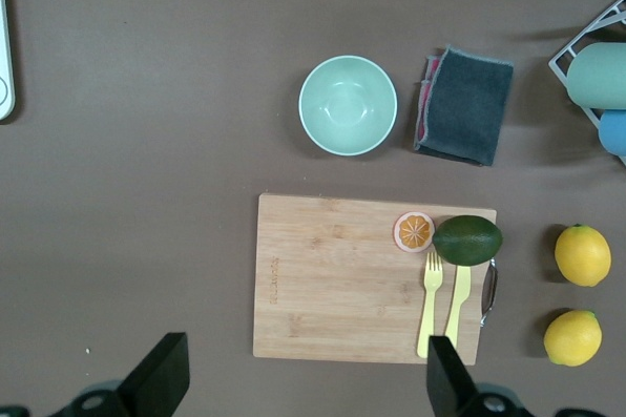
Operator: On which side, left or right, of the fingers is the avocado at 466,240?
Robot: right
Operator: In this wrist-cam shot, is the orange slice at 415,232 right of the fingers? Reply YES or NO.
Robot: YES
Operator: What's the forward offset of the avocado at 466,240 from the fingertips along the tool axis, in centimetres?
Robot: ~34.2 cm
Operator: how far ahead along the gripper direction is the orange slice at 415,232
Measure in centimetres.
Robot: ~39.7 cm
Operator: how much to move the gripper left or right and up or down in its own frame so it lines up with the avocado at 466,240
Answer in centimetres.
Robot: right 17.5 cm / down 3.4 cm
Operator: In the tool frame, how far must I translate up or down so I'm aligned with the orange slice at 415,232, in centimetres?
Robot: down 3.6 cm
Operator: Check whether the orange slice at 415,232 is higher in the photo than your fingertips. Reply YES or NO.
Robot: YES
